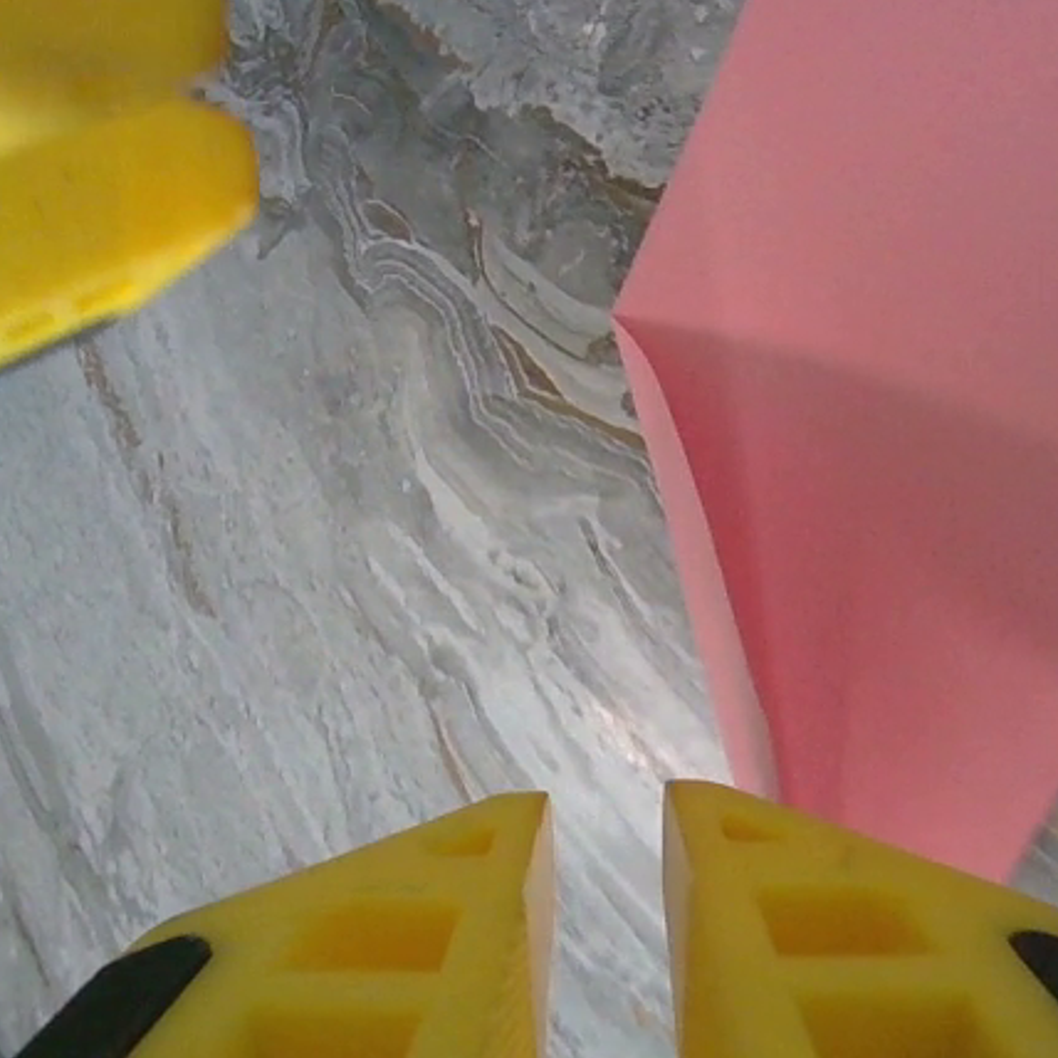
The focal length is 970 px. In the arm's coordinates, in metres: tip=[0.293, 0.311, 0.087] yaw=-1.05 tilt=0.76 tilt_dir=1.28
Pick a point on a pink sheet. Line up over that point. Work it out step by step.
Pink sheet: pixel (1022, 218)
Spot straight below the gripper: (851, 721)
Error right in the image ≈ 0.029 m
Error up in the image ≈ 0.074 m
Image right, in the arm's axes = (cos(yaw), sin(yaw)) = (cos(-1.05), sin(-1.05)) = (0.498, -0.867)
Image up, in the arm's axes = (-sin(yaw), cos(yaw)) = (0.867, 0.498)
Move = error right * image right + error up * image up = 0.029 * (0.498, -0.867) + 0.074 * (0.867, 0.498) = (0.079, 0.012) m
New position = tip + move = (0.293, 0.311) + (0.079, 0.012) = (0.372, 0.323) m
Length of the move = sqrt(0.079^2 + 0.012^2) = 0.080 m
Lined up already (within 0.02 m)? 0.080 >= 0.02, so no
